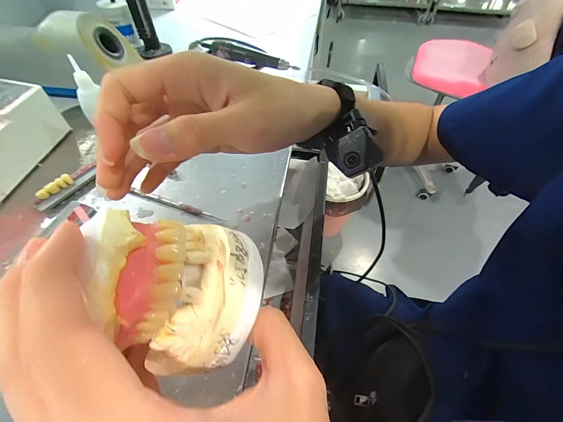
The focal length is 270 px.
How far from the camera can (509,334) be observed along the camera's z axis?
0.918 feet

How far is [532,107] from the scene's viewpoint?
0.764 feet

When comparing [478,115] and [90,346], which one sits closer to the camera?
[90,346]

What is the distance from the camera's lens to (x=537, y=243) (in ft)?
0.781

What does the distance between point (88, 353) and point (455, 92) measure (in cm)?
151.5

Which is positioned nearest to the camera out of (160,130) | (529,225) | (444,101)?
(160,130)

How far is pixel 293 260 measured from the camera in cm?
43.3

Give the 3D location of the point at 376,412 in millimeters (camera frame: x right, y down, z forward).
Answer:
(120, 254, 342)

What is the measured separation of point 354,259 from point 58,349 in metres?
1.250

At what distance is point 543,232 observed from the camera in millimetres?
231

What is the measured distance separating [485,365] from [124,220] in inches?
15.35

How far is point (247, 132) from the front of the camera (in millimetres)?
152

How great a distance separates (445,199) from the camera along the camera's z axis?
1431 mm

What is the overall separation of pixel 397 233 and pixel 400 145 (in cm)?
120.8

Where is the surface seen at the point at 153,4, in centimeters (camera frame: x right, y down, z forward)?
(-32.6, -52.3, 68.8)

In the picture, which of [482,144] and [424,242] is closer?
[482,144]

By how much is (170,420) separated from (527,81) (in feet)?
1.141

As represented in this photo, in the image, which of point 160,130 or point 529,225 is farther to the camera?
point 529,225

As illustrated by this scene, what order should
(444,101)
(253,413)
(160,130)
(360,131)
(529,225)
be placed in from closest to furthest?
(253,413), (160,130), (360,131), (529,225), (444,101)

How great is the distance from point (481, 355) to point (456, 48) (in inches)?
52.19

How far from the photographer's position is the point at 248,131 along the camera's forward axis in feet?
0.498

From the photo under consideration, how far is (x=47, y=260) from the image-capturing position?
81mm

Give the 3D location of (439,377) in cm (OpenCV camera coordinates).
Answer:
(19.7, 20.9, 33.9)
